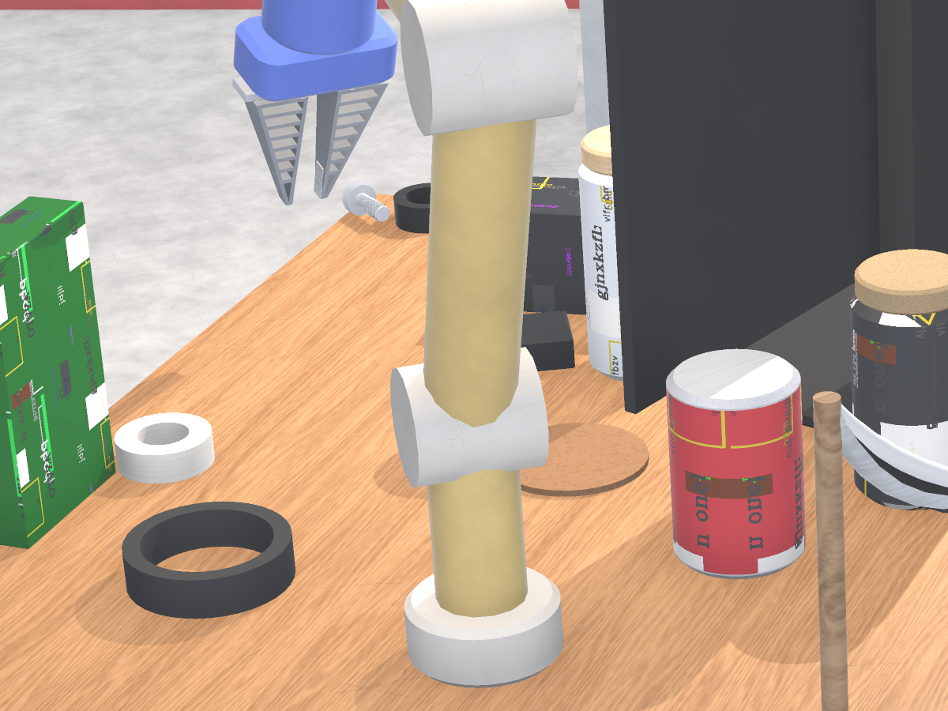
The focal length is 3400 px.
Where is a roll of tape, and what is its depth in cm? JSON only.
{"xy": [212, 584], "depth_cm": 187.1}
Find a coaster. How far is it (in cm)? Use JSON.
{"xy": [586, 460], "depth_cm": 201.9}
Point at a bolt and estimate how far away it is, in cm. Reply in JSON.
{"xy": [364, 201], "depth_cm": 239.5}
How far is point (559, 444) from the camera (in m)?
2.042
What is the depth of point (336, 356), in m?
2.191
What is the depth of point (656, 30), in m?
1.845
